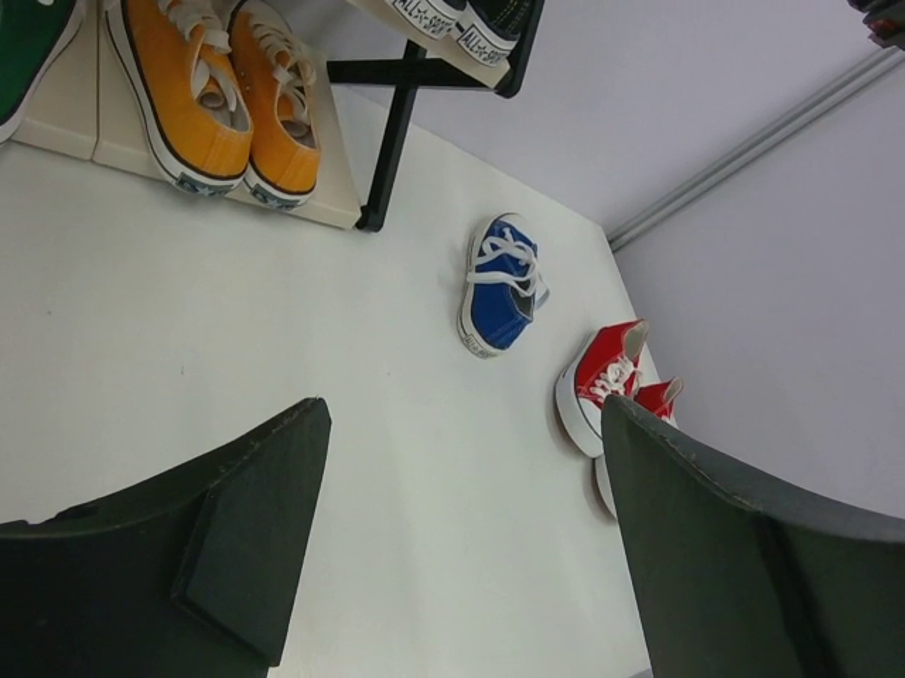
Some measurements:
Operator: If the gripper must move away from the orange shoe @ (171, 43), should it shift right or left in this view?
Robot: right
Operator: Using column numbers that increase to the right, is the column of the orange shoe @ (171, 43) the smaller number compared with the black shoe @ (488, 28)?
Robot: yes
